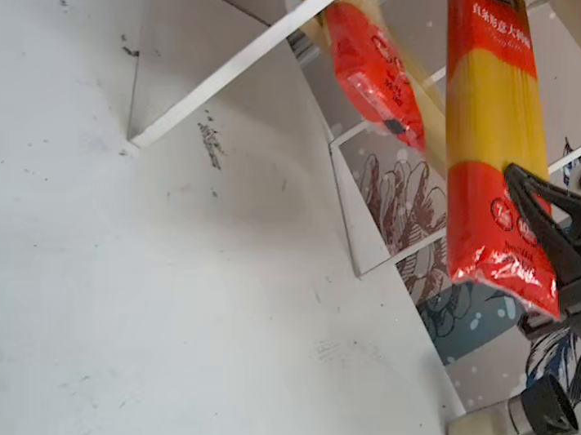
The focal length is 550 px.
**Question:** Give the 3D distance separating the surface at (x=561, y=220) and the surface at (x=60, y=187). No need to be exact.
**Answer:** 326 mm.

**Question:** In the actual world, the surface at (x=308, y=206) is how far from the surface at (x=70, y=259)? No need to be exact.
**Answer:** 300 mm.

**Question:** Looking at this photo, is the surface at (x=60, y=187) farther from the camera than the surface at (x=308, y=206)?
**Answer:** No.

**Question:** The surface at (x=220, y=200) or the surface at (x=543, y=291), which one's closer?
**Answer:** The surface at (x=543, y=291).

